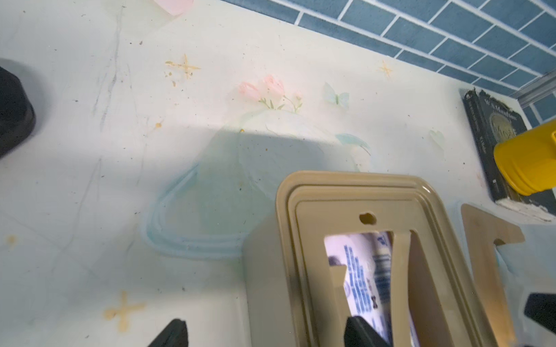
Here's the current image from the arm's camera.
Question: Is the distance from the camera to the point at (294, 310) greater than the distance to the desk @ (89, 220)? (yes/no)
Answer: No.

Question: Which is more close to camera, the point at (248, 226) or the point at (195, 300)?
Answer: The point at (195, 300).

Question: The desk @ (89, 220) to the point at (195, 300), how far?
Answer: 9.5 centimetres.

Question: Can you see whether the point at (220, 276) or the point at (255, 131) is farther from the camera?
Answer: The point at (255, 131).

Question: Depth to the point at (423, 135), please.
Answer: 37.9 centimetres.

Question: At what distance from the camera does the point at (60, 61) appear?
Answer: 19.6 centimetres.

